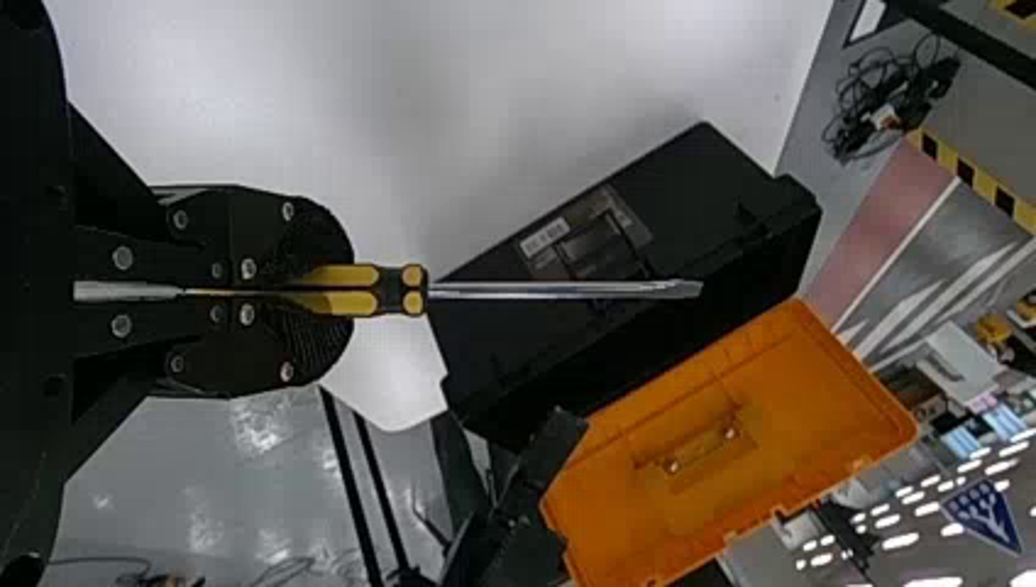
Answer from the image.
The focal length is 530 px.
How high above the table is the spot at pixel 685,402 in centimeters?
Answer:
18.4
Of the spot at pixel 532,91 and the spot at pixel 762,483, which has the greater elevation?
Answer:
spot at pixel 762,483
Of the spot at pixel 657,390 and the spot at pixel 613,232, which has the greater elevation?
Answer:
spot at pixel 657,390
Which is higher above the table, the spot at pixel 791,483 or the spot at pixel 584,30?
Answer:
spot at pixel 791,483
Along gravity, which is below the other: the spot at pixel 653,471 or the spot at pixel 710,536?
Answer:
spot at pixel 653,471
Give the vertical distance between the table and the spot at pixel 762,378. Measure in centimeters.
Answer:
20.5
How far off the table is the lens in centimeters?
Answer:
32.0
